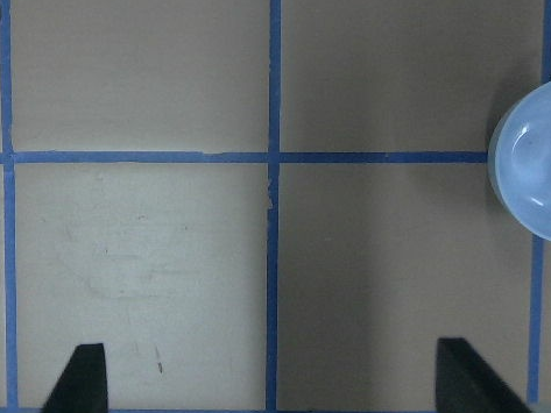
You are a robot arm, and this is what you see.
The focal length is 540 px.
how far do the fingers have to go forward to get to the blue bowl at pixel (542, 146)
About 321mm, forward only.
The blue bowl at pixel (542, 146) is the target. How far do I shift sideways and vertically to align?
Correction is 263mm to the right and 33mm up.
